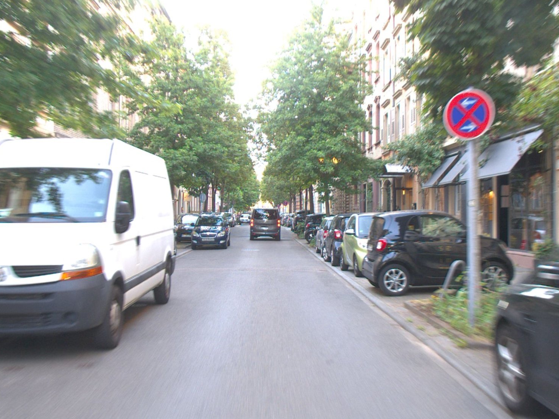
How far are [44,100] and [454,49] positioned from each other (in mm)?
5841

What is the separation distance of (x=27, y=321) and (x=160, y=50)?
17.2 feet

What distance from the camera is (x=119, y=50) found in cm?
988

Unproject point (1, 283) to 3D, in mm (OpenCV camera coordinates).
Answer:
(-2821, 716, 6206)

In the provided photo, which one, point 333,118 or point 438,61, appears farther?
point 333,118

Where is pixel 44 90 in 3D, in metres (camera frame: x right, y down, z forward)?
(-3.43, -1.67, 8.95)

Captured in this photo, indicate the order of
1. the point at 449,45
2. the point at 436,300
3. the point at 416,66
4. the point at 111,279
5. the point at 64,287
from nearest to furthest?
1. the point at 64,287
2. the point at 111,279
3. the point at 449,45
4. the point at 416,66
5. the point at 436,300

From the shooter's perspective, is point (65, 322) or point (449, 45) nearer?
point (65, 322)

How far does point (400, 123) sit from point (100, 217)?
25023 mm

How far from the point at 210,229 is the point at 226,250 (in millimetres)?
1299

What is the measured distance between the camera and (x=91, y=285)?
6.35 m

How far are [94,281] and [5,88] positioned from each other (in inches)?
129

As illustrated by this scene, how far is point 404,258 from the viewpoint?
1144 cm

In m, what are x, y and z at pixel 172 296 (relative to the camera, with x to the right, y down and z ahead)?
(-1.90, 1.46, 10.80)

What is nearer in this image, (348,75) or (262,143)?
(348,75)

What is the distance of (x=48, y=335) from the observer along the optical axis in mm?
6253

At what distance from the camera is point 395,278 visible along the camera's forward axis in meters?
11.5

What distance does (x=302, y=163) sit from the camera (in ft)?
87.5

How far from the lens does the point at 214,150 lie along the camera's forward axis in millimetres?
27794

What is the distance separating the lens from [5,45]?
10.1 m

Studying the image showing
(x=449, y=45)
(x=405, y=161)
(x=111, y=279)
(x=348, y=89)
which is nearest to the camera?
(x=111, y=279)

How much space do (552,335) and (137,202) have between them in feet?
17.9

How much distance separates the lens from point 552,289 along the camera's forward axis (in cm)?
436
